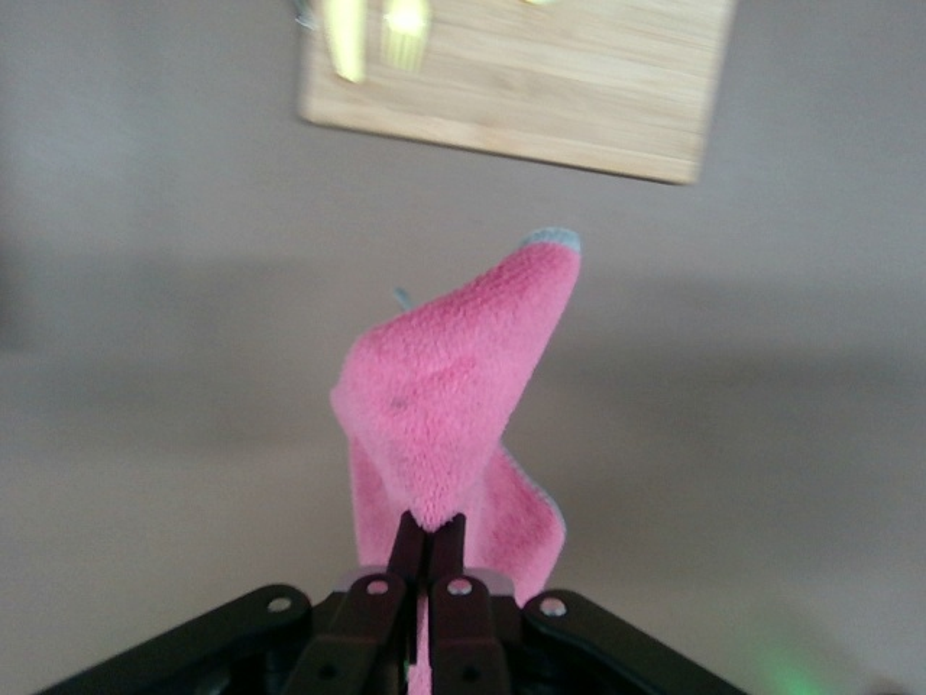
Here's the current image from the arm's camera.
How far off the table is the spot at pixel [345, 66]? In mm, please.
approximately 18mm
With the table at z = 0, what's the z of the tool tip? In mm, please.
approximately 338mm
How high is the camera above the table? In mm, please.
approximately 481mm
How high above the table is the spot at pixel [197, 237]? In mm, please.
approximately 0mm
